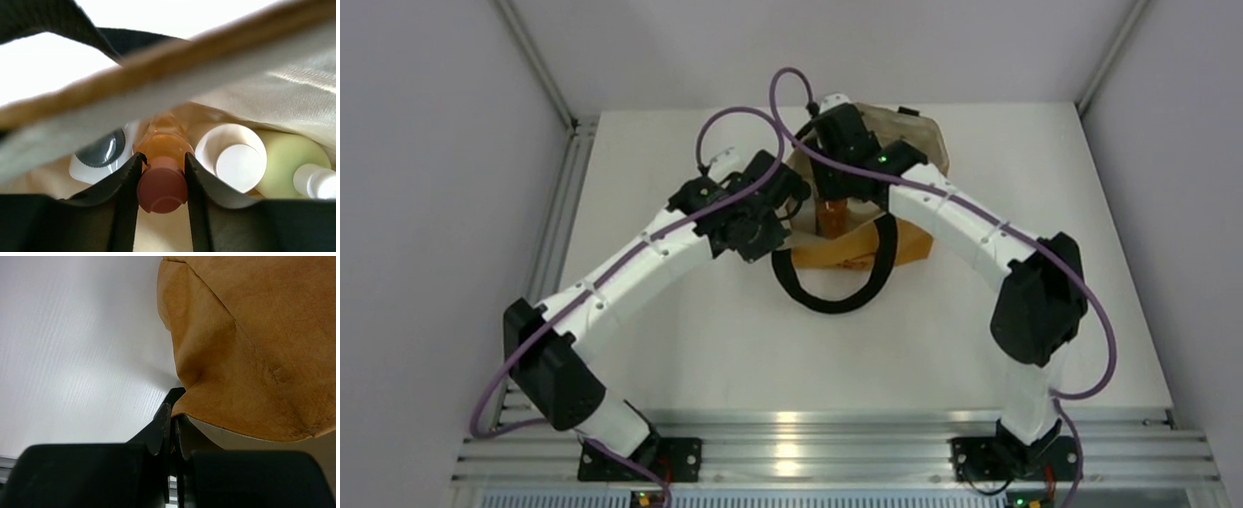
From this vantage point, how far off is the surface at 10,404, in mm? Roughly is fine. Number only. 294
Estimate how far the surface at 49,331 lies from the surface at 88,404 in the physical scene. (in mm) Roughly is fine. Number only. 116
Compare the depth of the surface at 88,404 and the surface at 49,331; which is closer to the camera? surface at 49,331
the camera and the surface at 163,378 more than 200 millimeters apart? yes
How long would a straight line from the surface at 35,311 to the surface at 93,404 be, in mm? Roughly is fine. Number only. 148
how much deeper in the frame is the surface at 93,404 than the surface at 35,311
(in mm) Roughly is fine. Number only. 58
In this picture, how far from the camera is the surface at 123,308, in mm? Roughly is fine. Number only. 290
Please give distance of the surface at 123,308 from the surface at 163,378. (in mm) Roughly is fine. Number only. 122
